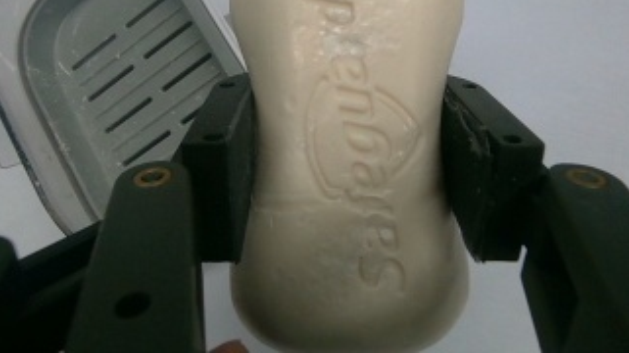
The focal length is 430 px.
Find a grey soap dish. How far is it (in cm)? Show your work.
Location: (102, 44)
Edge pixels: (6, 128), (211, 14)
Span in the image = sqrt((211 - 6)**2 + (128 - 14)**2) = 235 px
Real span ~ 9.1 cm
Distance from the camera = focal length * real span / span in the image = 430 * 9.1 / 235 = 16.7 cm
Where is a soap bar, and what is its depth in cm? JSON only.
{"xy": [349, 273], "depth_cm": 8.4}
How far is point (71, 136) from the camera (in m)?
0.175
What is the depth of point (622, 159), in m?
0.207
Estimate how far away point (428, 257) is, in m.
0.087
